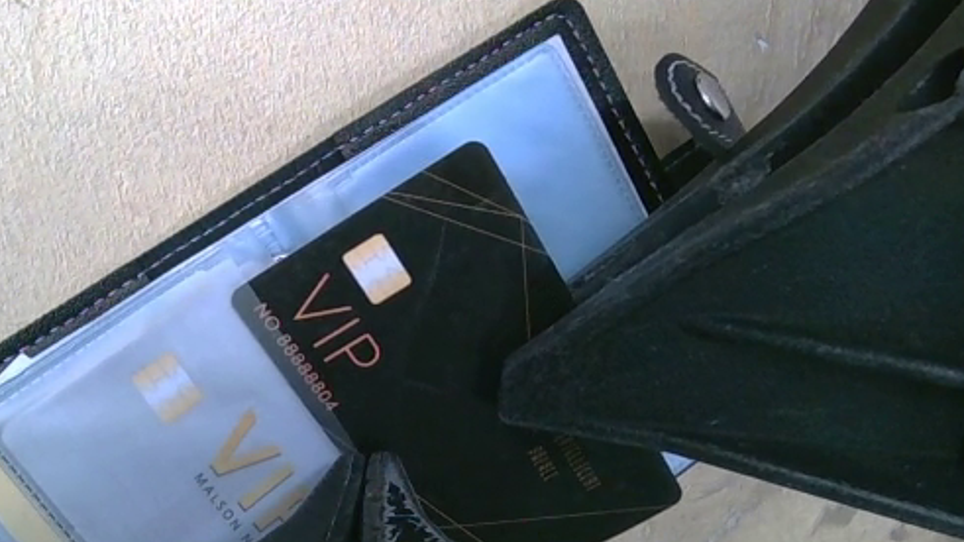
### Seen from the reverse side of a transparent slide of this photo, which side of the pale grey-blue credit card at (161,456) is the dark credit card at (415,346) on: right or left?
Left

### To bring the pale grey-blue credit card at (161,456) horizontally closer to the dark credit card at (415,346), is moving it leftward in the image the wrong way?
Yes

